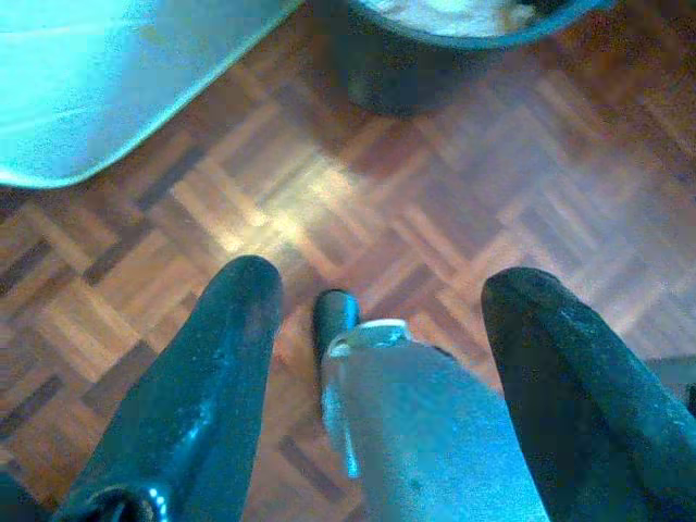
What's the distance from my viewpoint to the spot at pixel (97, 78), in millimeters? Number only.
424
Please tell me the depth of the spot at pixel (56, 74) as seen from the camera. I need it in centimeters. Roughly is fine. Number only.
39
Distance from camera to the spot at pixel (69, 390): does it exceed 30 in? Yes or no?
no
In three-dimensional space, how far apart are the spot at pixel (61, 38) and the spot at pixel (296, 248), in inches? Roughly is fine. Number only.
14
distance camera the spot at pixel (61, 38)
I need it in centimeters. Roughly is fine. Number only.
36
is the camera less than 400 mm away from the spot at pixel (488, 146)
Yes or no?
no
